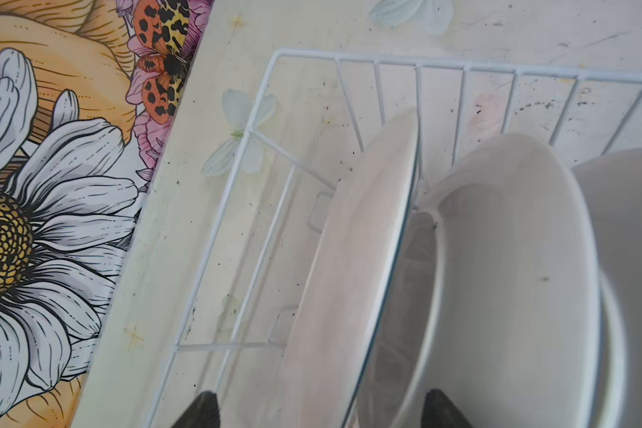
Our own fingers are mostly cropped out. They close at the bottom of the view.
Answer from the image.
Figure out whether the dish rack @ 495,90 lies left or right of the hand.

right

Find the depth of the dish rack @ 495,90. Roughly is fine.

27 centimeters

you need to point at the dish rack @ 495,90 - up or down in your camera picture?

up

